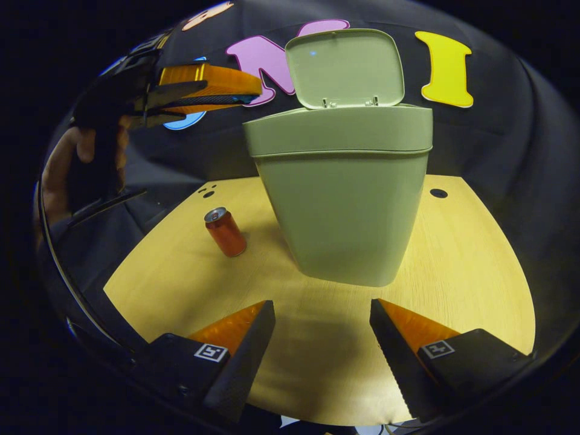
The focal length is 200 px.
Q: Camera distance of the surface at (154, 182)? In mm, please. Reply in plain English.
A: Roughly 843 millimeters from the viewpoint.
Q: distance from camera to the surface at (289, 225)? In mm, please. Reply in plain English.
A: Roughly 257 millimeters.
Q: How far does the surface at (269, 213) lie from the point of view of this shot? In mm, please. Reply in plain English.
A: Looks like 542 millimeters.
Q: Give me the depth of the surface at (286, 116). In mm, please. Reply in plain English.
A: That's 152 millimeters.
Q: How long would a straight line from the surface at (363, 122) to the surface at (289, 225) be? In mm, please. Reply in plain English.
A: About 171 millimeters, straight-line.
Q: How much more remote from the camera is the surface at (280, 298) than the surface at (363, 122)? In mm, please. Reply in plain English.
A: Around 180 millimeters deeper.
